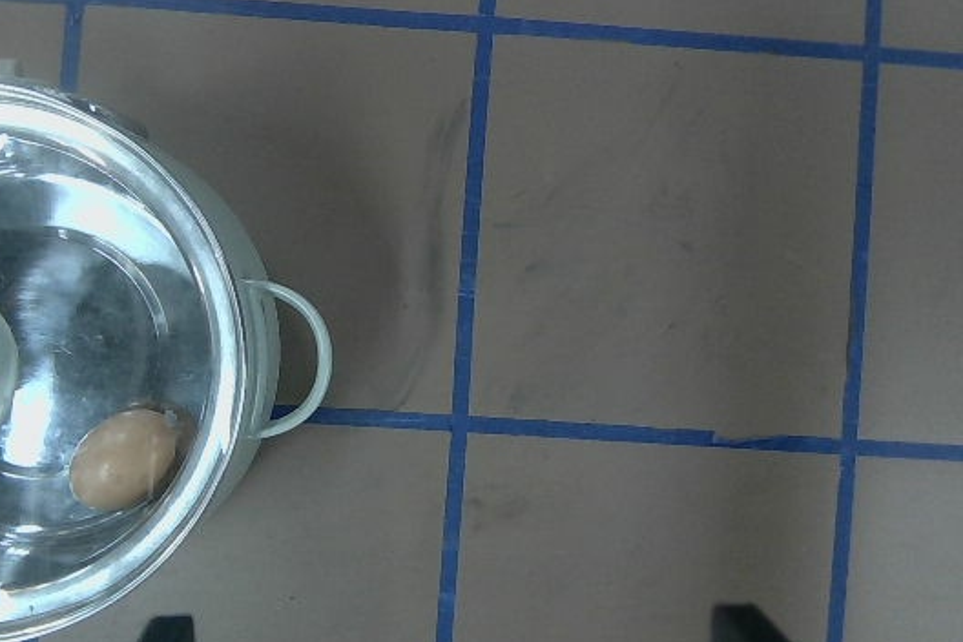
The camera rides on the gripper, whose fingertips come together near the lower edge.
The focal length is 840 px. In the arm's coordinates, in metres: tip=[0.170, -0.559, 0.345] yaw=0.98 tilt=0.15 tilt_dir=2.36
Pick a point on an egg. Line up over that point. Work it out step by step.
Egg: pixel (121, 464)
Spot straight below the gripper: (391, 446)
Error right in the picture ≈ -0.131 m
Error up in the picture ≈ 0.004 m
Picture right, in the arm's axes = (cos(yaw), sin(yaw)) = (cos(0.98), sin(0.98)) = (0.557, 0.830)
Picture up, in the arm's axes = (-sin(yaw), cos(yaw)) = (-0.830, 0.557)
Move = error right × picture right + error up × picture up = -0.131 × (0.557, 0.830) + 0.004 × (-0.830, 0.557) = (-0.076, -0.107) m
Target = tip + move = (0.170, -0.559) + (-0.076, -0.107) = (0.094, -0.666) m
Length of the move = √((-0.076)² + (-0.107)²) = 0.131 m
Lined up to begin with (within 0.02 m)? 0.131 ≥ 0.02, so no
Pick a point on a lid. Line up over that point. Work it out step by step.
Lid: pixel (17, 303)
Spot straight below the gripper: (391, 446)
Error right in the picture ≈ -0.192 m
Error up in the picture ≈ 0.083 m
Picture right, in the arm's axes = (cos(yaw), sin(yaw)) = (cos(0.98), sin(0.98)) = (0.557, 0.830)
Picture up, in the arm's axes = (-sin(yaw), cos(yaw)) = (-0.830, 0.557)
Move = error right × picture right + error up × picture up = -0.192 × (0.557, 0.830) + 0.083 × (-0.830, 0.557) = (-0.176, -0.113) m
Target = tip + move = (0.170, -0.559) + (-0.176, -0.113) = (-0.006, -0.672) m
Length of the move = √((-0.176)² + (-0.113)²) = 0.209 m
Lined up to begin with (within 0.02 m)? 0.209 ≥ 0.02, so no
